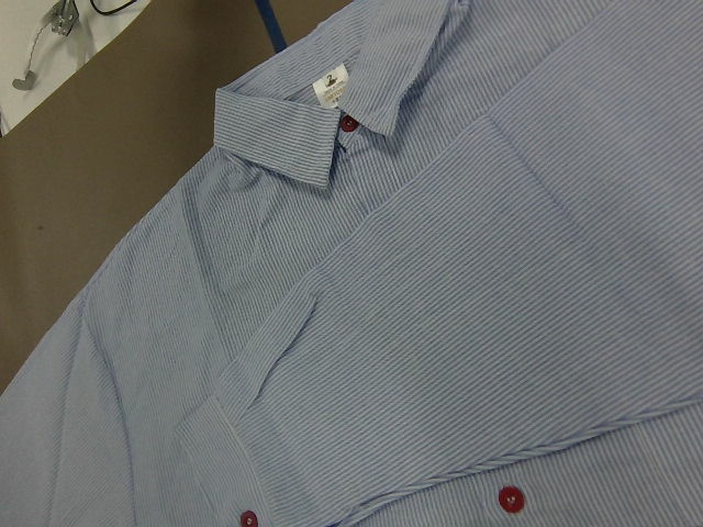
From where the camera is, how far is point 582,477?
0.25m

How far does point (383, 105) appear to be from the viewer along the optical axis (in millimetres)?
315

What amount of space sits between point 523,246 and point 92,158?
367mm

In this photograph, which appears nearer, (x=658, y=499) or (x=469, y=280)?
(x=658, y=499)

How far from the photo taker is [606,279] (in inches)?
10.16

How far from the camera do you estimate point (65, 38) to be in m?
0.65

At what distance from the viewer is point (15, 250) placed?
18.49 inches

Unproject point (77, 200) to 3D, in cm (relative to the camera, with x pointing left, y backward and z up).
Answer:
(24.0, -44.2, 5.4)

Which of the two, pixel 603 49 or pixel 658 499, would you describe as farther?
pixel 603 49

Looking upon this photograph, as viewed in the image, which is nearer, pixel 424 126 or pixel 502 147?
pixel 502 147

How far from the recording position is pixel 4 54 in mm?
700

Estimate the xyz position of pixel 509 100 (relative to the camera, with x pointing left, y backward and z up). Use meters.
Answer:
(-0.090, -0.292, 0.093)

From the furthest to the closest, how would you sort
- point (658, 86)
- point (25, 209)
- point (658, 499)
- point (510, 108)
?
point (25, 209)
point (510, 108)
point (658, 86)
point (658, 499)

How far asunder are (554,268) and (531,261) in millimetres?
12

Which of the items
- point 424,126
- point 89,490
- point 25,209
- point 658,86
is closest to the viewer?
point 658,86

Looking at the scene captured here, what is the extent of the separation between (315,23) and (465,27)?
109 millimetres

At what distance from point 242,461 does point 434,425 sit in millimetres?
135

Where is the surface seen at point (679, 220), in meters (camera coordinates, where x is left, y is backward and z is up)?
(-0.160, -0.248, 0.020)

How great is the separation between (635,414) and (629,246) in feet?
0.27

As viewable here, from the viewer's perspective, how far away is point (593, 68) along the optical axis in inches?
10.80

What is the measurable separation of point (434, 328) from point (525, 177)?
99mm

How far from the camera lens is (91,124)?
1.464ft

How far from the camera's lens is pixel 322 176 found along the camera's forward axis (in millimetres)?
329
